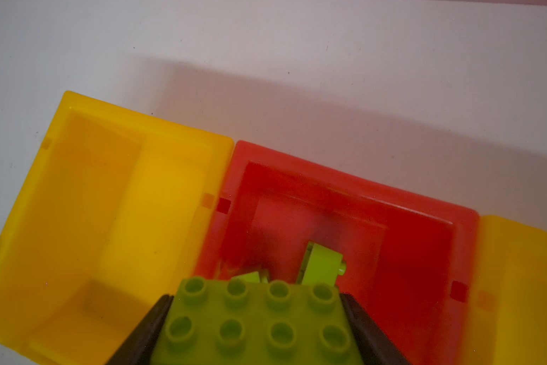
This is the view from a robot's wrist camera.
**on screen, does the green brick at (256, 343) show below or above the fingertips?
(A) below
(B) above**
A

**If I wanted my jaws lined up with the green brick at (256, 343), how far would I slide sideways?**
0.3 cm right

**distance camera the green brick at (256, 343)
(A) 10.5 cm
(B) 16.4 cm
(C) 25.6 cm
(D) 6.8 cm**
D

